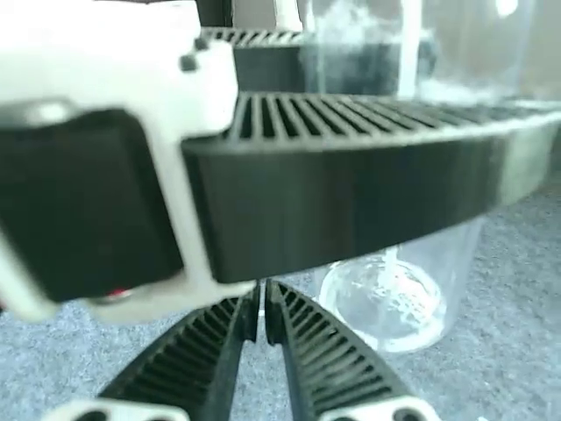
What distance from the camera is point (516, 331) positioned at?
240mm

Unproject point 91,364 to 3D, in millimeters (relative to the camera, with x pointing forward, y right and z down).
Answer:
(217, -109, 84)

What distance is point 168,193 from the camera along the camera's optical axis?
6.1 cm

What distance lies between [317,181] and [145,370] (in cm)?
5.8

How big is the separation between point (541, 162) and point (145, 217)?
6.6 centimetres

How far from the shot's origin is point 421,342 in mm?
233

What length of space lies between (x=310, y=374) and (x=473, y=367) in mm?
174

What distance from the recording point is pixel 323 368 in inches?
3.47

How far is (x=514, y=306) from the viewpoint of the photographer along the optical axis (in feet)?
0.836

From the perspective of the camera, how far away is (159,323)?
0.239 meters

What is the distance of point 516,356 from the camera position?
8.94 inches

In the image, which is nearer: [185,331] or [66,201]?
[66,201]

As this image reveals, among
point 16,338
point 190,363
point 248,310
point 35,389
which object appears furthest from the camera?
point 16,338

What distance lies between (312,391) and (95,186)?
0.058 m

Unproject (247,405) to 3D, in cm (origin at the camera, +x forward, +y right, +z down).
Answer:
(20.2, -2.2, 9.9)

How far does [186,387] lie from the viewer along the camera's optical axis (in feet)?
0.267

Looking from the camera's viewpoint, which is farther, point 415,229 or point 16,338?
point 16,338

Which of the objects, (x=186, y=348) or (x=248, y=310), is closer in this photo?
(x=186, y=348)

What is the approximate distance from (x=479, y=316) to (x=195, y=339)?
0.211m

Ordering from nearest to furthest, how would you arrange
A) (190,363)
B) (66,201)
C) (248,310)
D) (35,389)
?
(66,201), (190,363), (248,310), (35,389)

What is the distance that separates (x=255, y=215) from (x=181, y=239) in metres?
0.015

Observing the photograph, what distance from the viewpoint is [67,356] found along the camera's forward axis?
22.0 cm

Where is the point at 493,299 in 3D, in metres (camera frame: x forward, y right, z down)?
(0.259, 0.133, 0.058)
